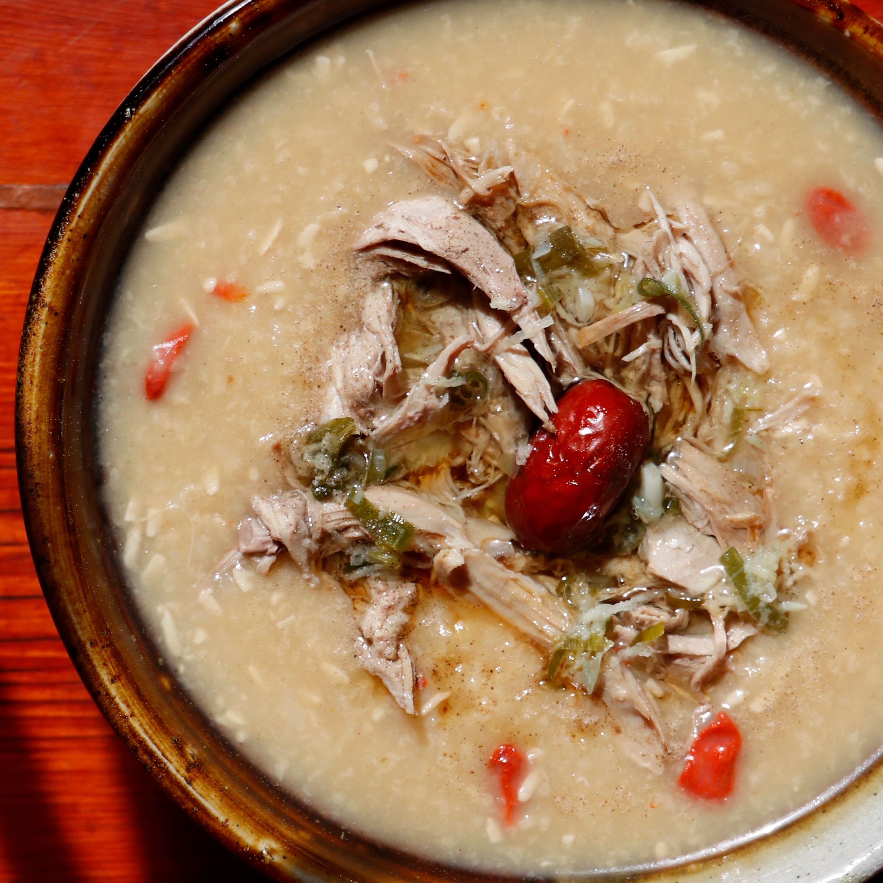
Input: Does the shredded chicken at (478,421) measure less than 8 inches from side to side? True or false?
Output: True.
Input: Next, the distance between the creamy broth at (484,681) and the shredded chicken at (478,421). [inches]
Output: 1.6
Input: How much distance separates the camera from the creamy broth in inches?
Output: 9.5
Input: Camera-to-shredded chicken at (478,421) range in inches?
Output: 9.7
